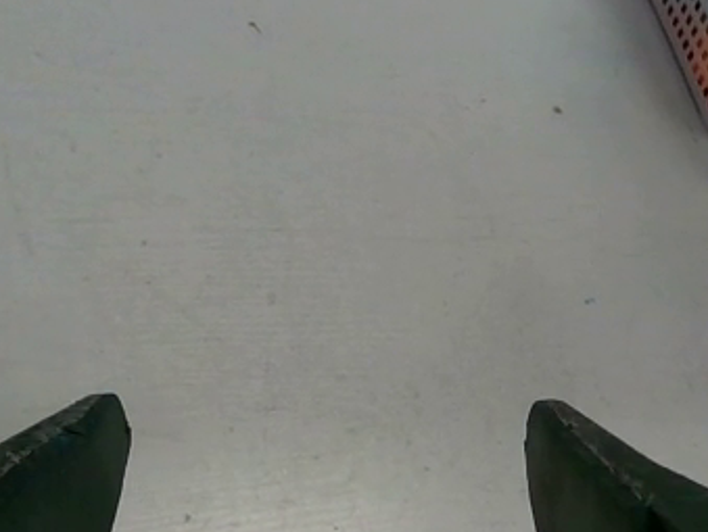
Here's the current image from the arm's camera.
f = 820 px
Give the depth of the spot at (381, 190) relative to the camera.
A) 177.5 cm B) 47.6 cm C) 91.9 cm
B
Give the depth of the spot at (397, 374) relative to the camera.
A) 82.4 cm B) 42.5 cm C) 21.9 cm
B
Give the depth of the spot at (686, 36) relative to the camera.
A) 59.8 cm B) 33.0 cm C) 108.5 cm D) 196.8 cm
A
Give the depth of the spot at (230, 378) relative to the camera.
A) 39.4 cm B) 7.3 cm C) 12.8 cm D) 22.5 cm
A
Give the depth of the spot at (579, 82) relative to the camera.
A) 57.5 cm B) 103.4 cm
A
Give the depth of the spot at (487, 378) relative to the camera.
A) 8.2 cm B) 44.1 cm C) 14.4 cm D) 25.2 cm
B
